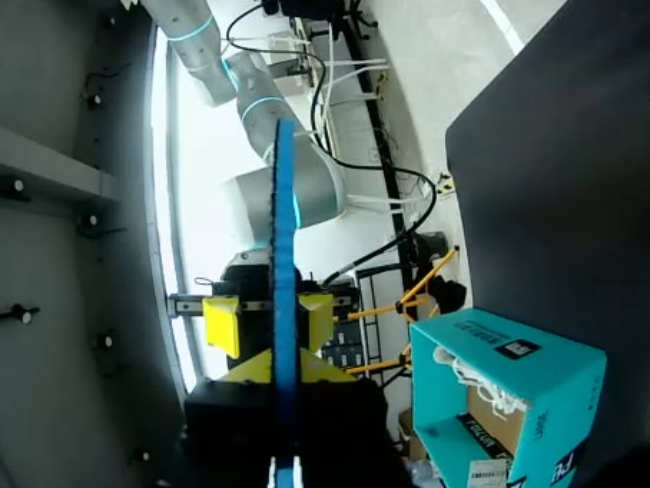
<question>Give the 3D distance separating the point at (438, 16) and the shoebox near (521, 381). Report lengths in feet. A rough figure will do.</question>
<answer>7ft.</answer>
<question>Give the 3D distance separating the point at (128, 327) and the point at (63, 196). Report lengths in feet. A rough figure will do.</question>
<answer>5ft.</answer>
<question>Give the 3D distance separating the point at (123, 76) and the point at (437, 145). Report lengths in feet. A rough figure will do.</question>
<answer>13ft.</answer>
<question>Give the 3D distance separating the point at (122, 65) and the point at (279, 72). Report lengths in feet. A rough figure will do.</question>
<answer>8ft.</answer>
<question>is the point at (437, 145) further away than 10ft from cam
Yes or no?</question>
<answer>No.</answer>
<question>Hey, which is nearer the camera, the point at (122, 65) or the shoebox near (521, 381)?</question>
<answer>The shoebox near (521, 381).</answer>
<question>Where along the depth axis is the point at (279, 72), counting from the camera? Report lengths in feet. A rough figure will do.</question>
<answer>9ft.</answer>
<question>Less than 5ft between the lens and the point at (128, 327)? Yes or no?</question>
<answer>No.</answer>
